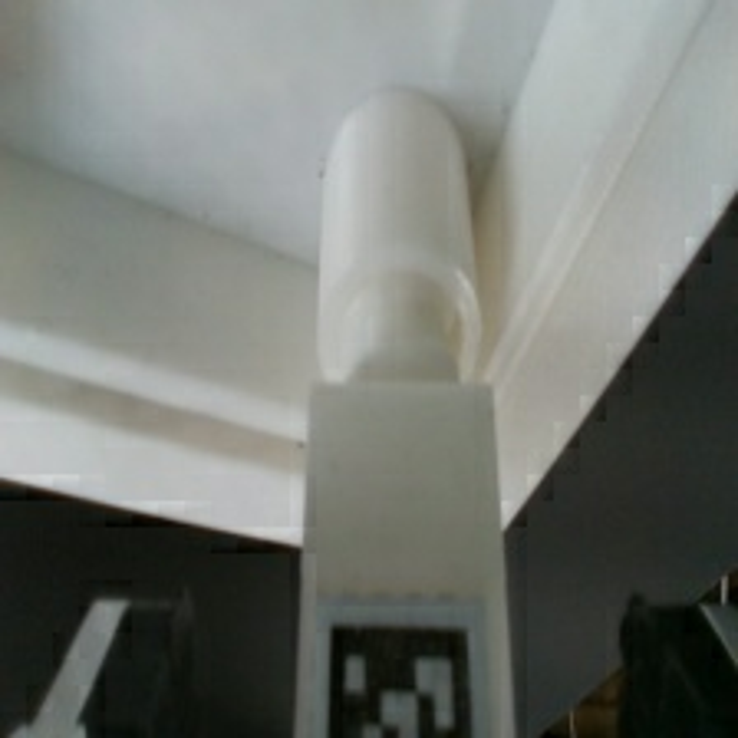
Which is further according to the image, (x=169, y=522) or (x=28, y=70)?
(x=169, y=522)

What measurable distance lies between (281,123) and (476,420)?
57 mm

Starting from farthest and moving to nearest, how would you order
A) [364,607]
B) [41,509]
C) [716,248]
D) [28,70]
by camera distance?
[41,509] → [716,248] → [28,70] → [364,607]

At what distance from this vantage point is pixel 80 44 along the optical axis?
0.337 feet

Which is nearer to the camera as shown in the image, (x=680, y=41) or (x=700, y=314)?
(x=680, y=41)

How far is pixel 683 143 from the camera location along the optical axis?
87mm

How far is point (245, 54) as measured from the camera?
0.344 ft

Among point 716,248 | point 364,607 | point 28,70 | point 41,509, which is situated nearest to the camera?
point 364,607

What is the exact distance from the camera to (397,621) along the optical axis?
0.253 feet

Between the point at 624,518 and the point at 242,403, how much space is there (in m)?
0.16

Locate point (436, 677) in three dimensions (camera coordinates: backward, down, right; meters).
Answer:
(-0.075, 0.025, 0.009)

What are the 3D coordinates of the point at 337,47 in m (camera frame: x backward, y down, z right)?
(-0.105, -0.036, -0.007)

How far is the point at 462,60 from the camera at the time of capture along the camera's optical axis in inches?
4.23

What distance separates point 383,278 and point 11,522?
0.17 meters

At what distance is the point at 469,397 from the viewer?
86 millimetres

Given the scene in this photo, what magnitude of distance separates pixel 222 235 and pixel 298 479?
0.125ft

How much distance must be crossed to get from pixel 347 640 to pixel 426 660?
0.038ft

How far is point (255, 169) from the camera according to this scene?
11.7 cm

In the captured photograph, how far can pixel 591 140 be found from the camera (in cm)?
8.7

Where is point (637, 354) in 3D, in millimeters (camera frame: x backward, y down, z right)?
(-156, -2, 79)

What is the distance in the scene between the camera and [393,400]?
86 millimetres

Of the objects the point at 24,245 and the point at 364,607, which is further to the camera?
the point at 24,245
